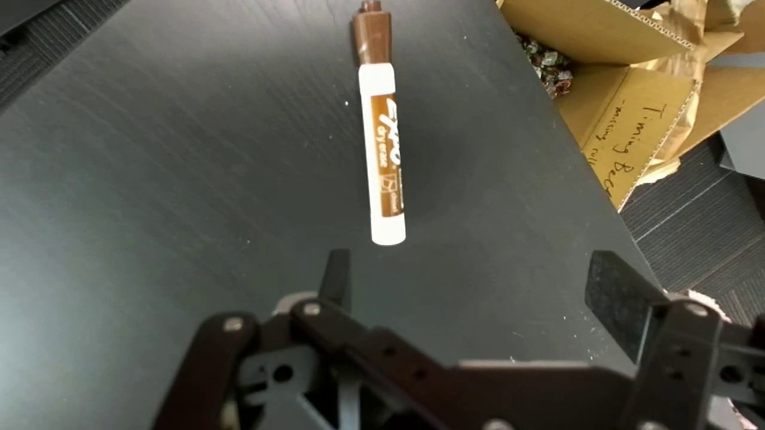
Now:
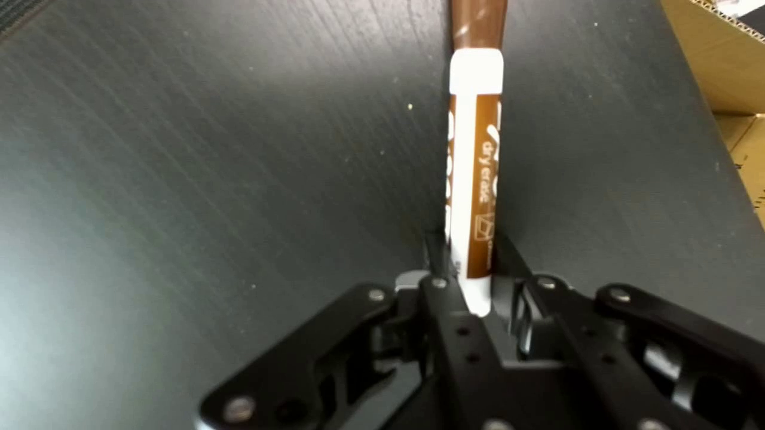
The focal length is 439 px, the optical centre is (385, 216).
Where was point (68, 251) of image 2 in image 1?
[104, 233]
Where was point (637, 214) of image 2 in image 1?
[506, 161]
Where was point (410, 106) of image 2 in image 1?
[345, 102]
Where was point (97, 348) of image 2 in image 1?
[134, 302]
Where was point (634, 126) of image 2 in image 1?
[497, 102]
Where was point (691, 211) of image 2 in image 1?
[540, 155]
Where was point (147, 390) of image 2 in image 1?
[176, 328]
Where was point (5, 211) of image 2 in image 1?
[50, 208]
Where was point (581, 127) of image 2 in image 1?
[463, 106]
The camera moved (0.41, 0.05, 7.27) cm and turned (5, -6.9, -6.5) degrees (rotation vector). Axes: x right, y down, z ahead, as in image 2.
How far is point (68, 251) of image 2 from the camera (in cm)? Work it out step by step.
In image 1: (104, 233)
Lens distortion: small
With the camera's turn undone = (104, 233) rotated by (-5, 6.9, 6.5) degrees = (170, 242)
Shift in x = 170 - 68 = 102 px
Pixels from centre = 170 - 385 = -215 px
Depth = (focal length * move right - pixels from centre * move ahead) / shift = (439 * 0.41 - (-215) * 7.27) / 102 = (179.99 - (-1563.05)) / 102 = 1743.04 / 102 = 17.1 cm
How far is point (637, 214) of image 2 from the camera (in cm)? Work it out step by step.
In image 1: (506, 161)
Lens distortion: small
With the camera's turn undone = (506, 161) rotated by (-5, 6.9, 6.5) degrees = (568, 216)
Shift in x = 568 - 637 = -69 px
Pixels from centre = 568 - 385 = 183 px
Depth = (focal length * move right - pixels from centre * move ahead) / shift = (439 * 0.41 - 183 * 7.27) / (-69) = (179.99 - 1330.41) / (-69) = -1150.42 / (-69) = 16.7 cm
